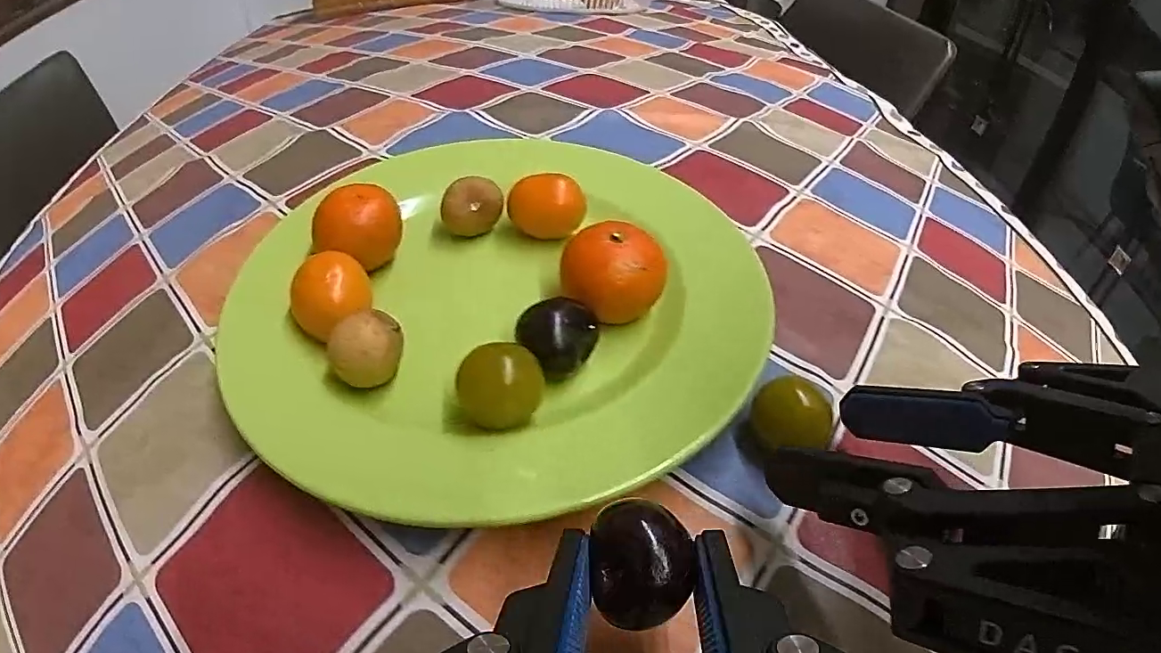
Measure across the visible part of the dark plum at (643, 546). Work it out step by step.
Real span ≈ 2.9 cm
Endpoints: (643, 499), (643, 631)
Span in the image = 631 - 499 = 132 px
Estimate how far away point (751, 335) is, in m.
0.192
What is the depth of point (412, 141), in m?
0.299
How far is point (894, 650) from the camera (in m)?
0.143
